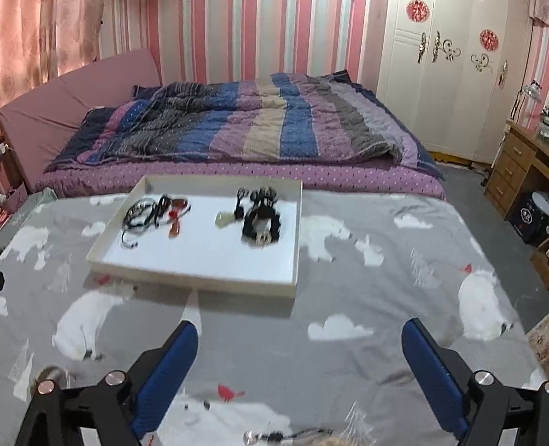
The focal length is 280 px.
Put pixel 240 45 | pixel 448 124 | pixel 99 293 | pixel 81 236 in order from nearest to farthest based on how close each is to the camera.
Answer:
pixel 99 293
pixel 81 236
pixel 448 124
pixel 240 45

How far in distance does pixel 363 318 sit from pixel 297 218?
0.204 m

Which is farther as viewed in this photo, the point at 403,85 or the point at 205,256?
the point at 403,85

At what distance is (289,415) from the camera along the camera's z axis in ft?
0.780

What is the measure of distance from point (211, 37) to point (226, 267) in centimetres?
283.6

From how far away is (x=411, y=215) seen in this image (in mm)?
487

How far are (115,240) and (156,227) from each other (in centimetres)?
8.1

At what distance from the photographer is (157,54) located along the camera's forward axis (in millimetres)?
2427

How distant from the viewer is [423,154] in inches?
46.16

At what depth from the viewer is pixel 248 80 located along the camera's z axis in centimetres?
262.1

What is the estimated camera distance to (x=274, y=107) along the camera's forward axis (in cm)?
162.5

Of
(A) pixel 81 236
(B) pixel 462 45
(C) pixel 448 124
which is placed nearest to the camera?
(A) pixel 81 236

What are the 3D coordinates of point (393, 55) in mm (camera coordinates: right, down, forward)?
(947, -1424, 1836)

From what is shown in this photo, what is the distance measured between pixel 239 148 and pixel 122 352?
102.7cm

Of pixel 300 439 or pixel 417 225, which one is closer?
pixel 300 439

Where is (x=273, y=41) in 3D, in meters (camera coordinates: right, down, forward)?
(-0.053, -1.838, 2.349)

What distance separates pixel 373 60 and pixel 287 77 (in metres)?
0.817

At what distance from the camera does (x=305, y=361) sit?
0.286 metres

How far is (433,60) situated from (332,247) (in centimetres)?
236.0

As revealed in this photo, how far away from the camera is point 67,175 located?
116.3 cm

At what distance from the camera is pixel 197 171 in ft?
3.758

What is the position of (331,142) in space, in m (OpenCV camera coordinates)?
(0.251, -0.367, 1.191)

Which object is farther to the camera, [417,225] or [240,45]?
[240,45]
